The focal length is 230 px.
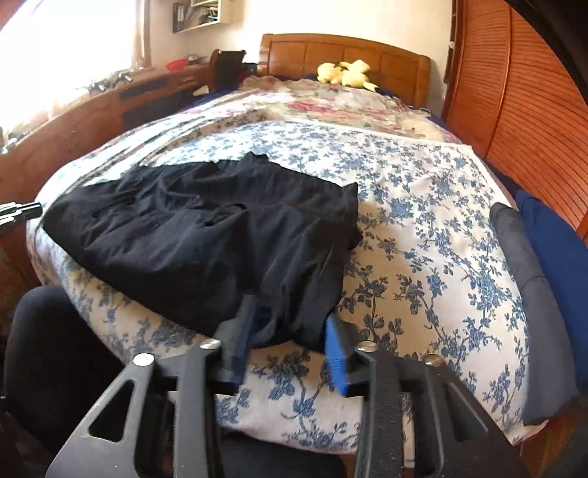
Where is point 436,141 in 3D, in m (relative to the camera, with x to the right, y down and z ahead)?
(0.540, -0.373, 0.627)

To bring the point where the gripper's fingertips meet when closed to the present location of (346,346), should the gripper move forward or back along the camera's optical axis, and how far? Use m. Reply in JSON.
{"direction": "back", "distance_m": 0.053}

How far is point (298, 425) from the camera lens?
0.14m

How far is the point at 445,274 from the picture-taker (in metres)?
0.25

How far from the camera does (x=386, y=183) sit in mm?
430

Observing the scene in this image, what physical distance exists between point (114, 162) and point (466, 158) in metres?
1.08

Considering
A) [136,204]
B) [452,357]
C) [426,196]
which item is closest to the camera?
[452,357]

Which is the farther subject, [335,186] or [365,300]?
[335,186]

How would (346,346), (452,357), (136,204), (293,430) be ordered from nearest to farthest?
(346,346) → (293,430) → (452,357) → (136,204)

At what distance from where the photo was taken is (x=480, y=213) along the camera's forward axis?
35.4 cm

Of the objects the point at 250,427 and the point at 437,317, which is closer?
the point at 250,427

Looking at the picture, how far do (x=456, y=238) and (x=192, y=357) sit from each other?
15.85 inches

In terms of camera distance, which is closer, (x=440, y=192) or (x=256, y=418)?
(x=256, y=418)

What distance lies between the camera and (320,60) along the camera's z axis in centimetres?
139.3

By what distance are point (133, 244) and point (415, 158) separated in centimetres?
67.3

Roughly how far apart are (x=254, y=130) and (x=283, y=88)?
0.95m

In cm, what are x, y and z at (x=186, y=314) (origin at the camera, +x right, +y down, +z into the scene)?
(-8.5, 5.9, 17.0)

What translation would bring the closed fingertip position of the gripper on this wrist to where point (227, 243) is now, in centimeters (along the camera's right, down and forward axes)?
(-5.0, -3.7, 5.0)

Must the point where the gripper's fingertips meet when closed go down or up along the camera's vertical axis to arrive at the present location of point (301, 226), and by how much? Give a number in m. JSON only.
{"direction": "up", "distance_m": 0.052}

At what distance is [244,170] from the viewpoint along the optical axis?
33.9 centimetres

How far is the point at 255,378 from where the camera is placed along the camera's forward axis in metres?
0.16

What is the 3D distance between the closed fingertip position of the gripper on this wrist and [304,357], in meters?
0.07

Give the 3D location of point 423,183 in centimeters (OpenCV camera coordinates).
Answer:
(30.8, -13.8, 43.4)

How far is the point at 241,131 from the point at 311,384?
0.69m

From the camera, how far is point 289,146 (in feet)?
1.79

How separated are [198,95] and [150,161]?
4.733 feet

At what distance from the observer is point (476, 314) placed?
190 mm
